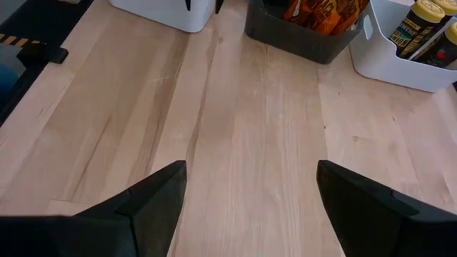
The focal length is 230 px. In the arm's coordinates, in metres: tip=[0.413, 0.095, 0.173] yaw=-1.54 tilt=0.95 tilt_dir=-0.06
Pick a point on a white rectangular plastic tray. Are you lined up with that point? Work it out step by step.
White rectangular plastic tray: pixel (378, 64)
Where the gripper would land if it went straight down: (220, 233)
Gap right in the picture ≈ 0.272 m
Gap up in the picture ≈ 0.276 m
Picture right, in the arm's axes = (cos(yaw), sin(yaw)) = (cos(-1.54), sin(-1.54)) = (0.031, -1.000)
Picture up, in the arm's axes = (-sin(yaw), cos(yaw)) = (1.000, 0.031)
Move = gap right × picture right + gap up × picture up = 0.272 × (0.031, -1.000) + 0.276 × (1.000, 0.031) = (0.284, -0.263) m
Goal = tip + move = (0.413, 0.095) + (0.284, -0.263) = (0.697, -0.168) m
Length of the move = √(0.284² + (-0.263)²) = 0.387 m
Lined up (within 0.02 m)? 0.387 ≥ 0.02, so no
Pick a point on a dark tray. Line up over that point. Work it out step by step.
Dark tray: pixel (280, 33)
Where the gripper would land if it went straight down: (220, 233)
Gap right in the picture ≈ 0.095 m
Gap up in the picture ≈ 0.321 m
Picture right, in the arm's axes = (cos(yaw), sin(yaw)) = (cos(-1.54), sin(-1.54)) = (0.031, -1.000)
Picture up, in the arm's axes = (-sin(yaw), cos(yaw)) = (1.000, 0.031)
Move = gap right × picture right + gap up × picture up = 0.095 × (0.031, -1.000) + 0.321 × (1.000, 0.031) = (0.324, -0.085) m
Goal = tip + move = (0.413, 0.095) + (0.324, -0.085) = (0.737, 0.010) m
Length of the move = √(0.324² + (-0.085)²) = 0.335 m
Lined up before moving (within 0.02 m)? 0.335 ≥ 0.02, so no
